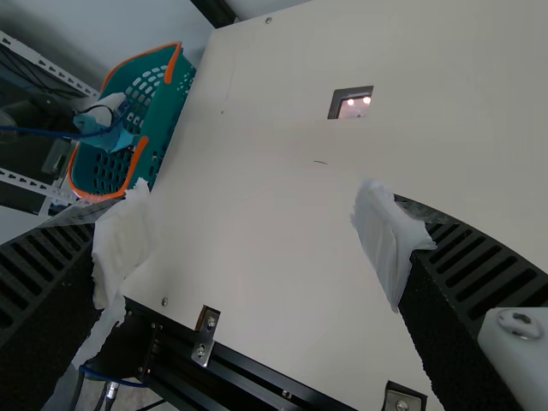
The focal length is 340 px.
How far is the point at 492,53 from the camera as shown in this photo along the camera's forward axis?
0.400m

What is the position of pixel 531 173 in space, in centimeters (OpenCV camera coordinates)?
(26.4, -3.3, 34.2)

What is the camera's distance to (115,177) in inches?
32.35

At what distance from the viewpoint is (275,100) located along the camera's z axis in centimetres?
57.4

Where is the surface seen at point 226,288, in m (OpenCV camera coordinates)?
(-0.072, 0.125, 0.502)

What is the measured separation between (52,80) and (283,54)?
0.936m

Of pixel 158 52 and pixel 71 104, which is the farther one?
pixel 71 104

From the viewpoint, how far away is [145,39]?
93.3cm

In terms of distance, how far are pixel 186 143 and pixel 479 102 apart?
1.654ft

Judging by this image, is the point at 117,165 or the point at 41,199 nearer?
the point at 117,165

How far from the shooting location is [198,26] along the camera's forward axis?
0.806m

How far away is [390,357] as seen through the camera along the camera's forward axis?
355 millimetres

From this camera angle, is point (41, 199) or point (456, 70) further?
point (41, 199)

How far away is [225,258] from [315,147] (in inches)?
8.54

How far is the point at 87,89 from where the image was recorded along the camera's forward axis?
45.33 inches

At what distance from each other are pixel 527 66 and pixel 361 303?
328 millimetres

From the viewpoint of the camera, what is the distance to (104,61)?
3.723 ft

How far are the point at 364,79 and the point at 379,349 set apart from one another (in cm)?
36.5

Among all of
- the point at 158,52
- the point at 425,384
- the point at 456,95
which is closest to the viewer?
the point at 425,384

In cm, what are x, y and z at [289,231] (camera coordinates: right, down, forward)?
(2.1, 3.7, 47.4)

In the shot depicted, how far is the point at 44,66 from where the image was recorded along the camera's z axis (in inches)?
41.09

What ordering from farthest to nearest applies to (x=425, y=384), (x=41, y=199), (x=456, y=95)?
1. (x=41, y=199)
2. (x=456, y=95)
3. (x=425, y=384)

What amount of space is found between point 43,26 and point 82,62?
0.158 meters
